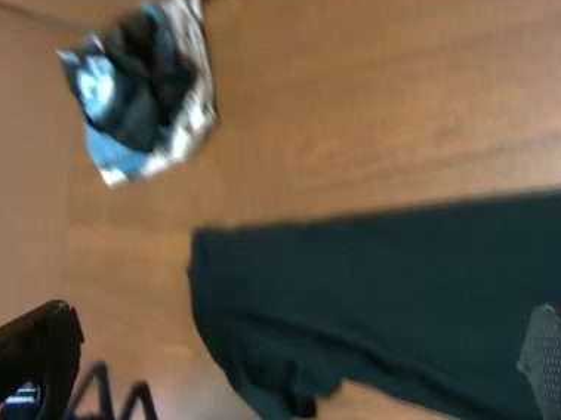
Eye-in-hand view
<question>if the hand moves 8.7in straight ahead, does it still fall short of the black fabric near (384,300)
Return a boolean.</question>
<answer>true</answer>
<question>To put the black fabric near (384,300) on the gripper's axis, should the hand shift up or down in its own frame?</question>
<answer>You'd move down.</answer>
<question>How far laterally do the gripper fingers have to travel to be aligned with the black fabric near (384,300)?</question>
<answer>Around 3.2in to the right.</answer>
